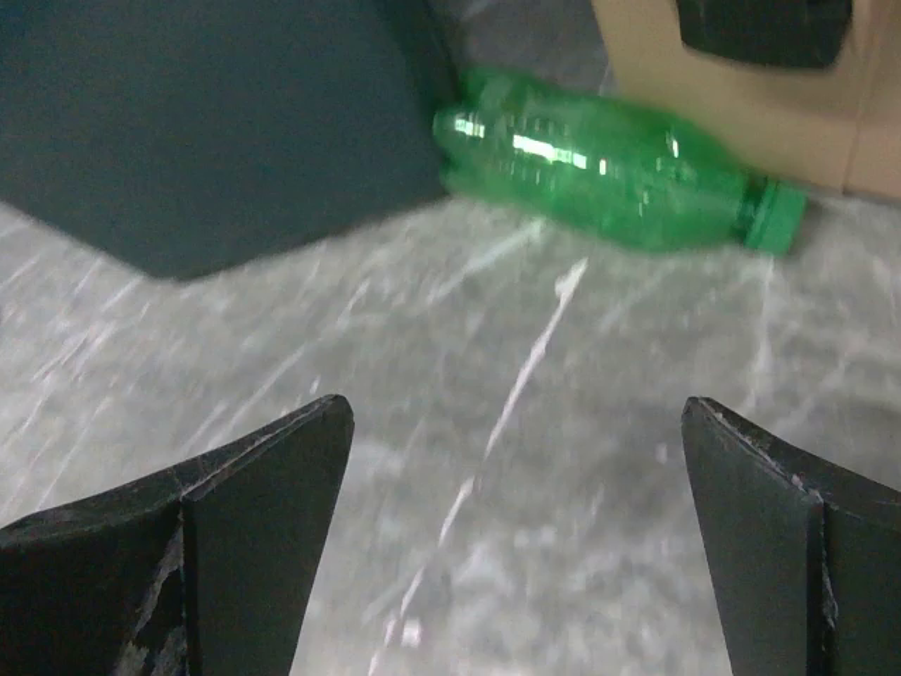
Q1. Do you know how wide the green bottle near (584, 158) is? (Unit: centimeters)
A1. 5.7 cm.

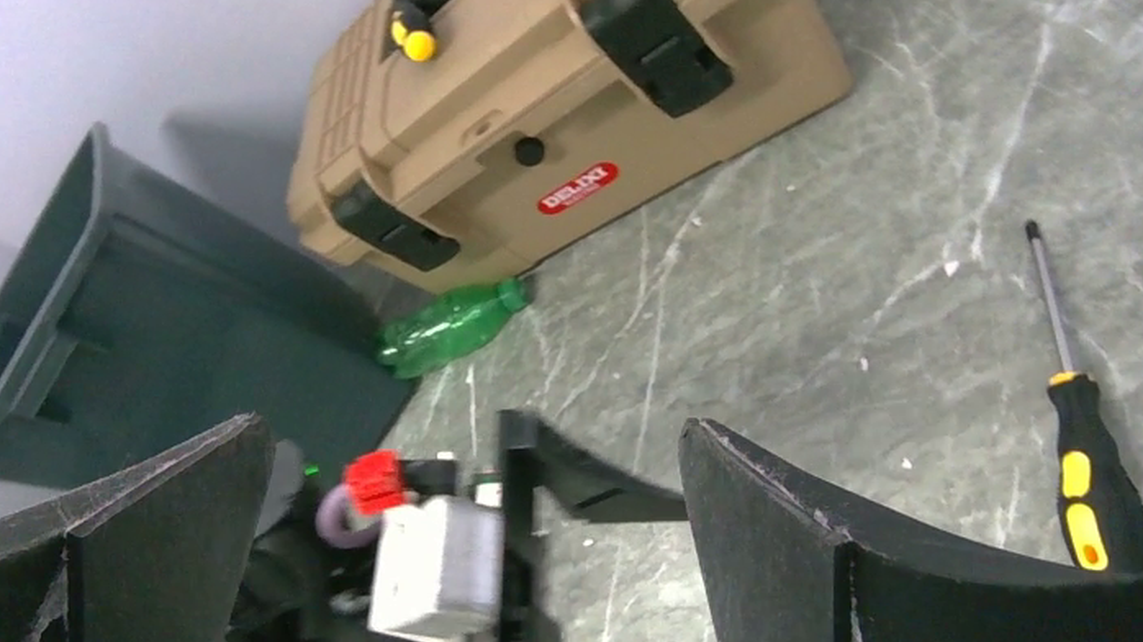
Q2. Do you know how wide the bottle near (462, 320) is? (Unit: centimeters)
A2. 6.1 cm.

